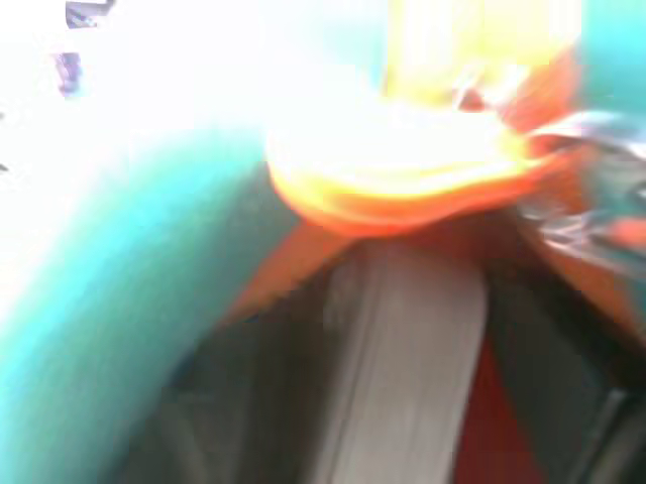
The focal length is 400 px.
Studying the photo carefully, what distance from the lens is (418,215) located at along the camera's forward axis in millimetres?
69

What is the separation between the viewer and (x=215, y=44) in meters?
0.09

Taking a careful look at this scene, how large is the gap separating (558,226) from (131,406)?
0.289ft

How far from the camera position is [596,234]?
0.07 metres

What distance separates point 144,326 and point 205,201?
2.4 cm

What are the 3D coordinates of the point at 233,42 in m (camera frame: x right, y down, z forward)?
(-0.018, -0.044, 0.085)

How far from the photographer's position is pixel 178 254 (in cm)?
5.6

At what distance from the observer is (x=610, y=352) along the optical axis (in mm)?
69

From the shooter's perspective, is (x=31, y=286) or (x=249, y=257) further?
(x=249, y=257)

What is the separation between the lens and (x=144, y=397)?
3.05 inches

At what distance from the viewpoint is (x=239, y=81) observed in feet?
0.27

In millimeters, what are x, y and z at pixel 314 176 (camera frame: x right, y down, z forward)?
(-1, -12, 73)

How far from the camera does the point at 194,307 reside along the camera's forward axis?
0.264ft

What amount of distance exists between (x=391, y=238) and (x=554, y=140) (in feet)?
0.10

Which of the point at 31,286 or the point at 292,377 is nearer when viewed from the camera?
the point at 31,286

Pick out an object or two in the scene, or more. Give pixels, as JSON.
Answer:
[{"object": "white box", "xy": [404, 374]}]
